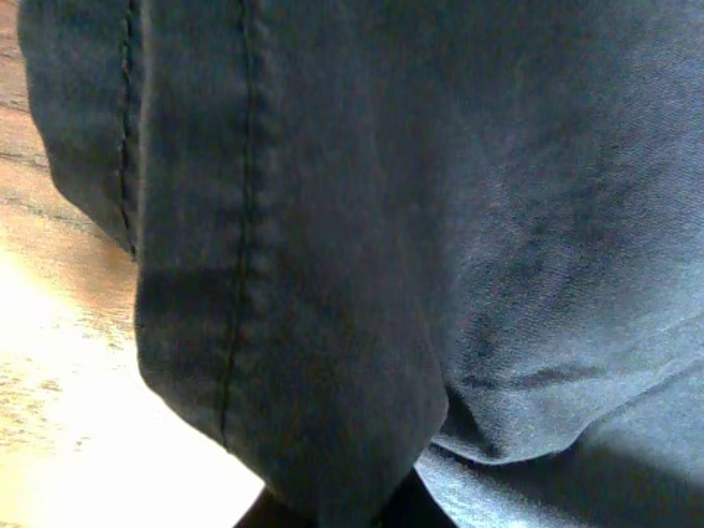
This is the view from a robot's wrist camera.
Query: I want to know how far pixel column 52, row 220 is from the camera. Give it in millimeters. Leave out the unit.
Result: 81
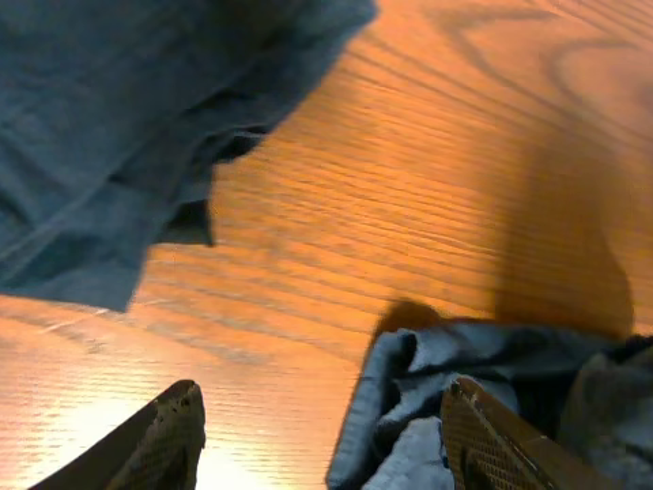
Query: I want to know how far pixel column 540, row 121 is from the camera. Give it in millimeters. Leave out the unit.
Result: 345
